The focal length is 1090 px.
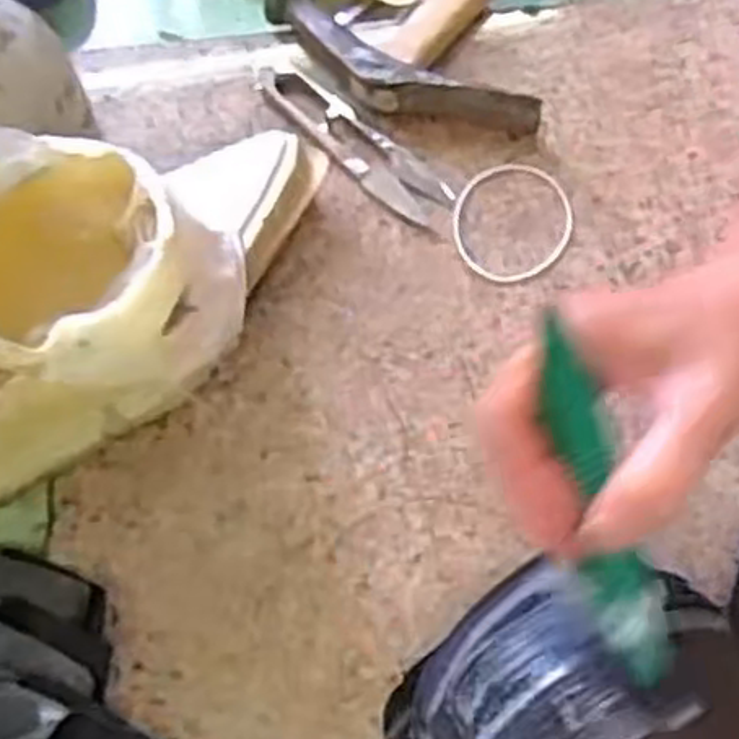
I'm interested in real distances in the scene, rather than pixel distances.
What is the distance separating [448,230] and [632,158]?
92 mm

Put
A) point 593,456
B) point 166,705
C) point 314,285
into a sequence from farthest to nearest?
point 314,285
point 166,705
point 593,456

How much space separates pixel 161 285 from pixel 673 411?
0.578 ft

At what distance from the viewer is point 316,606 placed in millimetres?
424

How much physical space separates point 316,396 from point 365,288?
0.054 metres

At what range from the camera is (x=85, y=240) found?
1.390 ft

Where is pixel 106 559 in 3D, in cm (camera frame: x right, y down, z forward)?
(-9.9, 7.0, 43.5)

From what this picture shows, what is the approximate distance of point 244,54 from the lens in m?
0.523

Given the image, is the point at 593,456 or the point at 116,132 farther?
the point at 116,132

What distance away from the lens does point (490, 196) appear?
48.3cm

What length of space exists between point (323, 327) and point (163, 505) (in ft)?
0.311

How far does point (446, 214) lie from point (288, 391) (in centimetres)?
10.5

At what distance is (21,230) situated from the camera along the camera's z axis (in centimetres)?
41.5

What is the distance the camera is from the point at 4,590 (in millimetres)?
438

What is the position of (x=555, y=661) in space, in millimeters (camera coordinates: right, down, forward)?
(62, 94, 373)

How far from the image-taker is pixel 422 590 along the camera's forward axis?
0.425 metres

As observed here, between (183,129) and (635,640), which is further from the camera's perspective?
(183,129)

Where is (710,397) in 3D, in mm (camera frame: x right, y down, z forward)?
(103, 8, 330)

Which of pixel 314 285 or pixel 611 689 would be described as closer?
pixel 611 689

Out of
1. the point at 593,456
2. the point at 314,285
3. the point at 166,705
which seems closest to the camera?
the point at 593,456

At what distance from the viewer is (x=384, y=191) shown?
48.3 centimetres

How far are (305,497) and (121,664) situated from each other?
0.289ft

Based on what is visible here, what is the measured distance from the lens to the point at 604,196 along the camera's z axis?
1.569 feet
